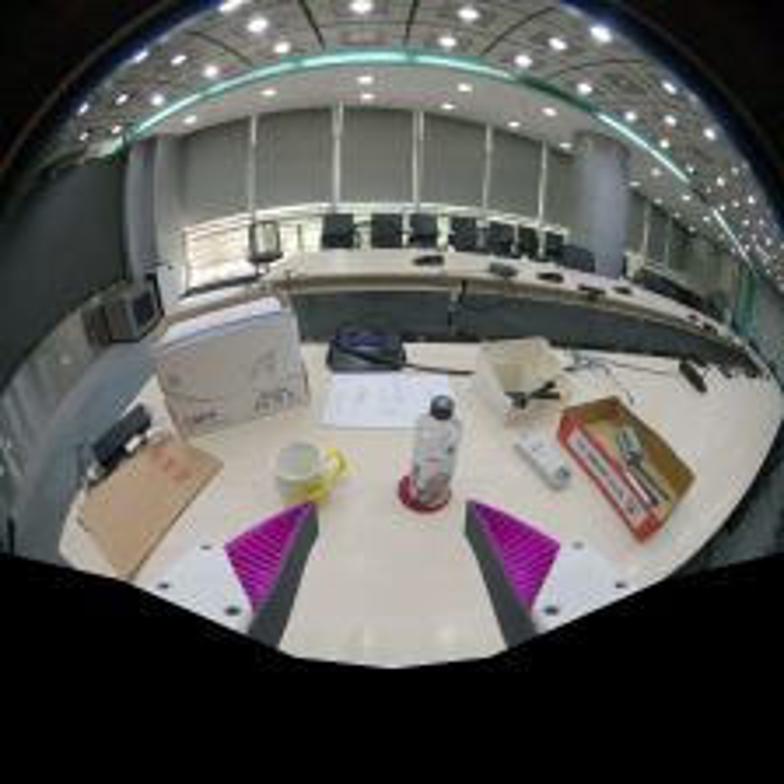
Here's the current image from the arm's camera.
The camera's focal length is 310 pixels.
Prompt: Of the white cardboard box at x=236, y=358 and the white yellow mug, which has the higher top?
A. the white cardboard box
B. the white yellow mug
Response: A

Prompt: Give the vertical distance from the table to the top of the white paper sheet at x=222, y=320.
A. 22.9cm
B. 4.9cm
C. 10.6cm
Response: A

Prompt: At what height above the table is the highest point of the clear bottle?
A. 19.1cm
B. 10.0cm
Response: A

